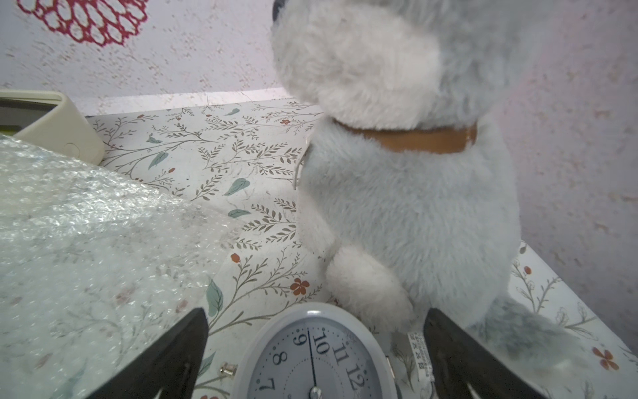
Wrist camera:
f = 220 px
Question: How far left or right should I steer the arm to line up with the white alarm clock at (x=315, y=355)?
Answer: The side offset from the fingertips to the white alarm clock at (x=315, y=355) works out to 0.1 centimeters to the left.

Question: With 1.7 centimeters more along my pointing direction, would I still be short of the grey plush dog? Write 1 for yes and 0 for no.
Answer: 1

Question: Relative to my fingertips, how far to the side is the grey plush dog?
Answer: Lining my fingers up with the grey plush dog takes a sideways move of 4.6 centimeters to the right.

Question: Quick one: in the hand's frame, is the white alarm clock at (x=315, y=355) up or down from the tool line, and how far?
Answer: The TCP, moving up or down in the gripper's frame to center on the white alarm clock at (x=315, y=355), needs to go 4.3 centimeters down.

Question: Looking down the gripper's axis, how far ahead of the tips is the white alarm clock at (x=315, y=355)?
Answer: The gripper's remaining advance to be level with the white alarm clock at (x=315, y=355) is 1.2 centimeters.

